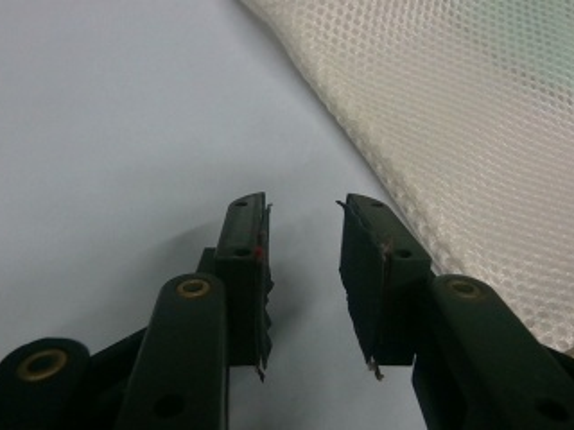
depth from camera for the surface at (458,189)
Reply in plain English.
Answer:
The depth of the surface at (458,189) is 0.146 m.
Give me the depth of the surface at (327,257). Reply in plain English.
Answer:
From the lens, the surface at (327,257) is about 0.130 m away.
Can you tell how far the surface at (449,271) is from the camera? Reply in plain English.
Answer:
In camera coordinates, the surface at (449,271) has a depth of 0.130 m.
